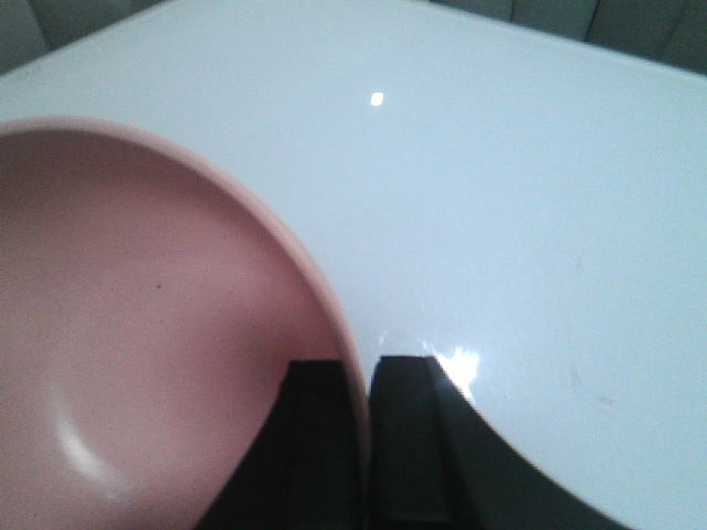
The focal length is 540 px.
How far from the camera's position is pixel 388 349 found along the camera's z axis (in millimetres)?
343

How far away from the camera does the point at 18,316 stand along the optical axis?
0.149 meters

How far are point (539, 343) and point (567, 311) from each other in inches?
1.32

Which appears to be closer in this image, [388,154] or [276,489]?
[276,489]

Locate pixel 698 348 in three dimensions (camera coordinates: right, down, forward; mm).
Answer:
(212, 59, 334)

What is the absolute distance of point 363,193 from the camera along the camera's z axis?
1.475ft

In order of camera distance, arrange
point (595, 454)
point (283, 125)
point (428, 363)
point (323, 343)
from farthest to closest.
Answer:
point (283, 125) > point (595, 454) > point (323, 343) > point (428, 363)

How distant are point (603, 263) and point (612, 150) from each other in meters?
0.135

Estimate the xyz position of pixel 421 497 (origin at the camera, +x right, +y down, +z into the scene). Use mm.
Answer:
(10, 34, 75)

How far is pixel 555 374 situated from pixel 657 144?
0.262 meters

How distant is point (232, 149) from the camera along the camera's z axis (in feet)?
1.646

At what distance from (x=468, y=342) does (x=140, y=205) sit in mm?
250

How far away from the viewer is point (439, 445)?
84mm

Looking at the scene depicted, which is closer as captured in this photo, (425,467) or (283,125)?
(425,467)

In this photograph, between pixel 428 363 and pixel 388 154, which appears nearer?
pixel 428 363

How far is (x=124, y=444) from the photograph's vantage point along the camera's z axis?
15.0cm

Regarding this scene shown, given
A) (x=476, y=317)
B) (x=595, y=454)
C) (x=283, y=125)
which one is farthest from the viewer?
(x=283, y=125)

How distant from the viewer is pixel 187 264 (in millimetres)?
149

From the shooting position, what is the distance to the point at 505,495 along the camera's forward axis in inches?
2.78

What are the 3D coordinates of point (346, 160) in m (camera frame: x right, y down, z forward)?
(-0.003, -0.081, 0.481)

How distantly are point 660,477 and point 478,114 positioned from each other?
13.48 inches

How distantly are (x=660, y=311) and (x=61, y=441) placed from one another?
34.6cm

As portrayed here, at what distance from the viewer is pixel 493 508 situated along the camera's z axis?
0.068 metres
